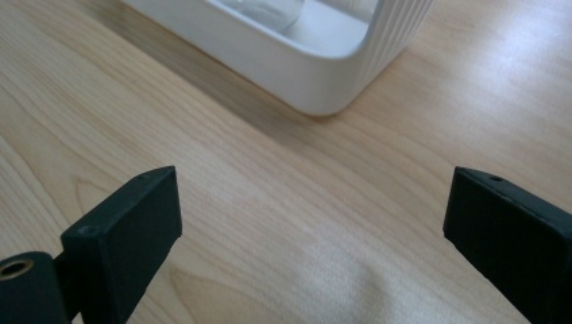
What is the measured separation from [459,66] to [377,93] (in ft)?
0.241

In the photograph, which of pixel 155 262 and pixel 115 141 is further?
pixel 115 141

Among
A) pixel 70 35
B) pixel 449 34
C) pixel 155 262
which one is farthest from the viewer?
pixel 449 34

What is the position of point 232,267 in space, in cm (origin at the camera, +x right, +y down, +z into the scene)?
(-2.3, 4.6, 12.6)

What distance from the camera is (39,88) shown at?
18.1 centimetres

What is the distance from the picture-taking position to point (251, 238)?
0.134 metres

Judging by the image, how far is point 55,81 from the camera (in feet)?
0.607

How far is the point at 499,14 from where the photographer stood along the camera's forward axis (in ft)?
0.833

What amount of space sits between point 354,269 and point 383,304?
0.018 m

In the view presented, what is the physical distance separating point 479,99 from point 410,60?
0.053m

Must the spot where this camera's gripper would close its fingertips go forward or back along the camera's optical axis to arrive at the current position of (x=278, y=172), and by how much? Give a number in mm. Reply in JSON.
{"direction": "forward", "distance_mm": 42}

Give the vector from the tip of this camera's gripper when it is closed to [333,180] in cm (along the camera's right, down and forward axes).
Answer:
(1.6, 0.3, 4.1)

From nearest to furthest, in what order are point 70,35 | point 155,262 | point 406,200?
point 155,262 < point 406,200 < point 70,35

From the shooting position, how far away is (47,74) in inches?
7.42

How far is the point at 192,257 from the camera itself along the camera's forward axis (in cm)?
12.8

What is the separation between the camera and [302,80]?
0.145m

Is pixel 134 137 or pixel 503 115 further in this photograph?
pixel 503 115

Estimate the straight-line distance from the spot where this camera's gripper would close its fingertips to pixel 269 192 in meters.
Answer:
0.040

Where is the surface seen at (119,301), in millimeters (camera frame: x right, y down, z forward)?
(-35, 30, 62)

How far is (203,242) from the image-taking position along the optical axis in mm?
132

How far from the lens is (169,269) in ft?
0.409

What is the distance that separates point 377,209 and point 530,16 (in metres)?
0.249

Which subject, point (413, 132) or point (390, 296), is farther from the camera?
point (413, 132)

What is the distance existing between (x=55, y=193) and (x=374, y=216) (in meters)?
0.156

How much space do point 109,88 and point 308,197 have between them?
5.61 inches

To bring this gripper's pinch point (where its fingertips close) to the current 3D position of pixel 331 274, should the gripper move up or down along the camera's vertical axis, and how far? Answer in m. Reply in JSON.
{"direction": "down", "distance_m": 0.042}

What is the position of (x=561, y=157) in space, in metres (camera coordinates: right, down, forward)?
(0.160, -0.003, 0.169)
